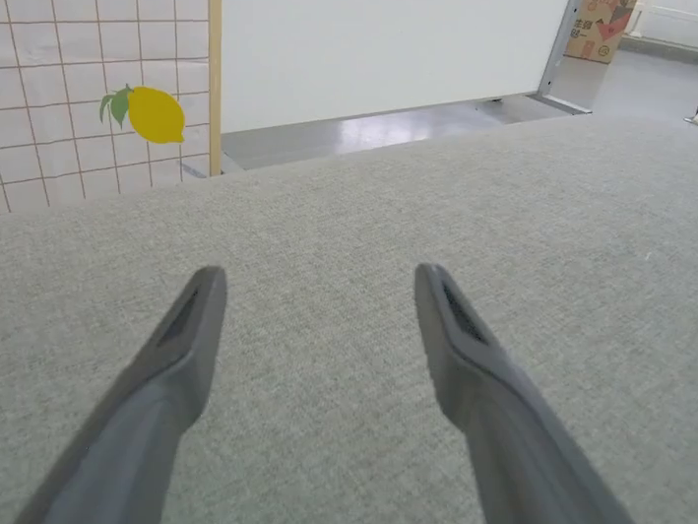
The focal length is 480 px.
Question: Depth order question: does the spot at (348,122) come after the spot at (404,267) going away from the camera? Yes or no?
Answer: Yes.

Question: Depth order question: does the spot at (577,61) come after the spot at (56,43) going away from the camera? Yes or no?
Answer: Yes.

Question: Depth order question: does the spot at (644,19) come after the spot at (519,58) going away from the camera? Yes or no?
Answer: Yes.

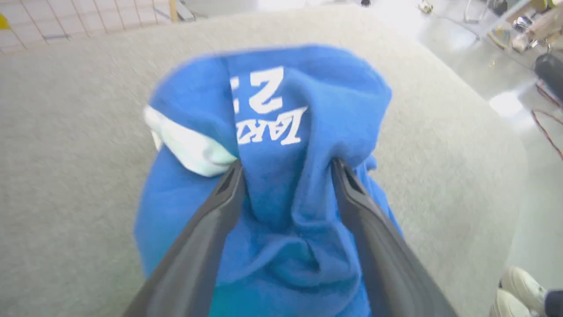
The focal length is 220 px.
Question: Depth order question: does the spot at (101,78) come after the spot at (284,57) going away from the camera? Yes or no?
Answer: Yes.

Question: Depth order question: does the spot at (118,290) come after the spot at (385,46) going away from the camera? Yes or no?
Answer: No.

